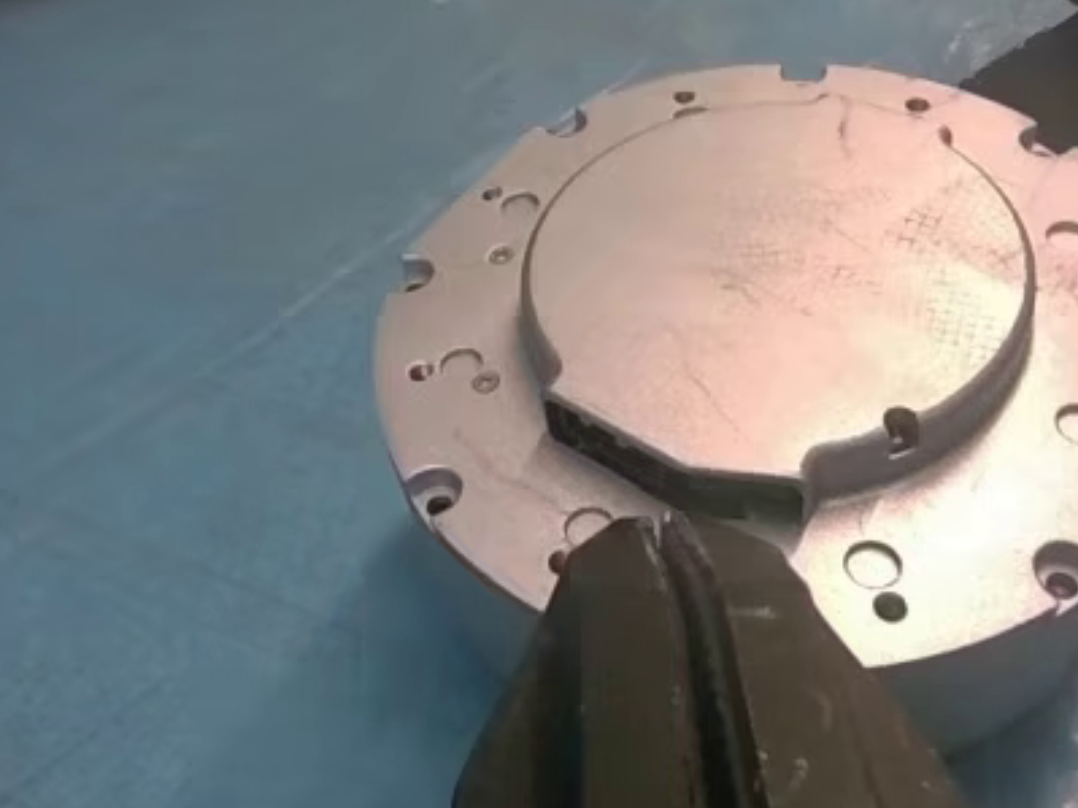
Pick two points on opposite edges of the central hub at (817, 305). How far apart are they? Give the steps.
Real size: about 5.5 cm
Endpoints: (522, 305), (1030, 305)
Size in pixels = 1030 - 522 = 508 px
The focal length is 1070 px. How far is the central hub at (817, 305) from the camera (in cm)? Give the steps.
Distance = focal length * real size / size in pixels = 1070 * 5.5 / 508 = 11.6 cm
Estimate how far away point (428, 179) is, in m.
0.245
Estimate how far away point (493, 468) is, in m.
0.115
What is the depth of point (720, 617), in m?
0.079
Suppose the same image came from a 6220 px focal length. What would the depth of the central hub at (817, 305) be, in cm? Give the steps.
Distance = focal length * real size / size in pixels = 6220 * 5.5 / 508 = 67.3 cm
